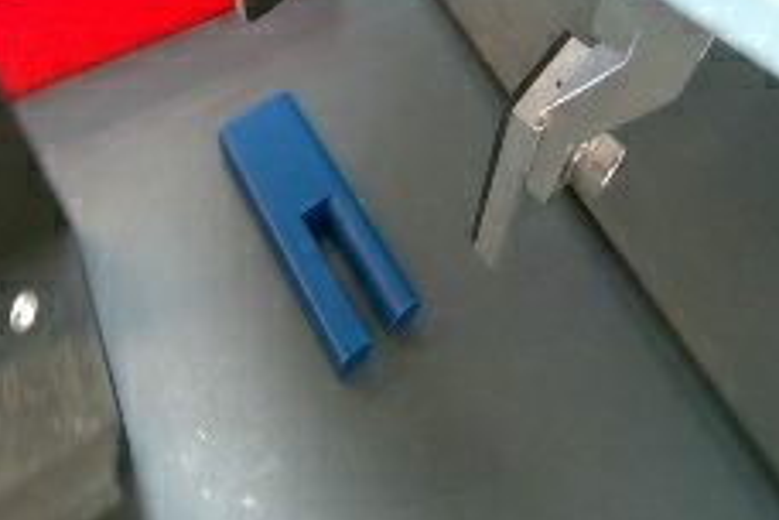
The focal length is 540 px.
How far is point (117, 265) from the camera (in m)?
0.226
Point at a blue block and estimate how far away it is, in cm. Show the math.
Pixel: (292, 186)
Endpoints: (278, 251), (360, 209)
Size in the image = sqrt((360 - 278)**2 + (251 - 209)**2) = 92 px
True size ~ 3.7 cm
Distance from the camera = focal length * true size / size in the image = 540 * 3.7 / 92 = 21.7 cm
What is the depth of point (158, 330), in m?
0.215
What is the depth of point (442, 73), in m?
0.284
